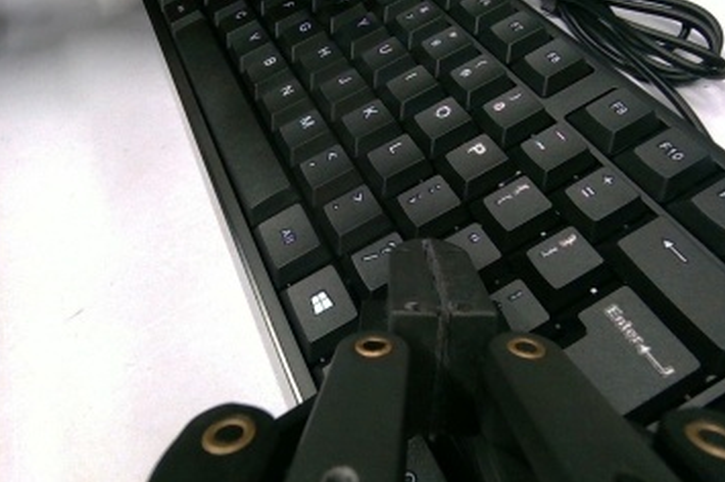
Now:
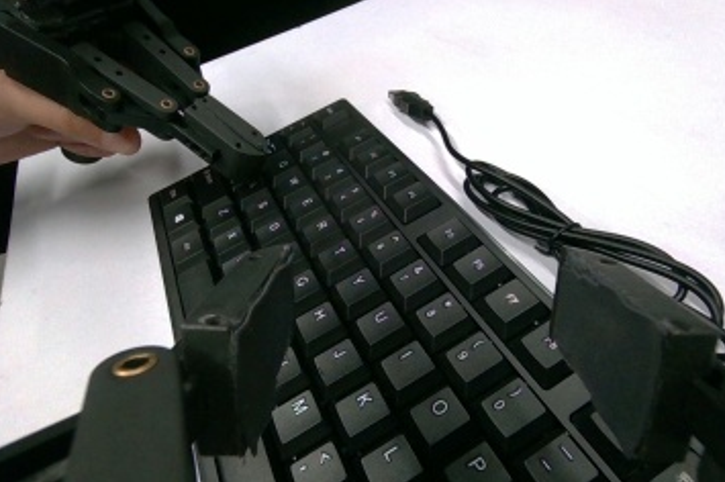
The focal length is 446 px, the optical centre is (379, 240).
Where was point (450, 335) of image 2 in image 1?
[454, 61]
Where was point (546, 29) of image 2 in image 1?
out of view
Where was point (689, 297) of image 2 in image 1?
[691, 34]
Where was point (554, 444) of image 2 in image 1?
[549, 129]
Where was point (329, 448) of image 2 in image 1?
[337, 149]
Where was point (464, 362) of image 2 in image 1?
[467, 77]
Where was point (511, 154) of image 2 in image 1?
out of view
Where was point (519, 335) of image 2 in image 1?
[522, 58]
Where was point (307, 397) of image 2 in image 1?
[313, 114]
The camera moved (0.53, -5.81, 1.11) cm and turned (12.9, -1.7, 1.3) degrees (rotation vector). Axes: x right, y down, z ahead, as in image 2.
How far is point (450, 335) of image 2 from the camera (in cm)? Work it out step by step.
In image 1: (454, 61)
Lens distortion: small
With the camera's turn undone = (454, 61) rotated by (-12.9, 1.7, -1.3) degrees = (460, 167)
Parallax in y = 167 - 335 = -168 px
Pixels from centre = 167 - 240 = -73 px
Depth = (focal length * move down - pixels from centre * move ahead) / parallax = (446 * (-5.81) - (-73) * 1.11) / (-168) = (-2591.26 - (-81.03)) / (-168) = -2510.23 / (-168) = 14.9 cm
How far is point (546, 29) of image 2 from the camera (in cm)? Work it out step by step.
In image 1: out of view, so can't triangulate
Estimated depth ≈ 31.2 cm
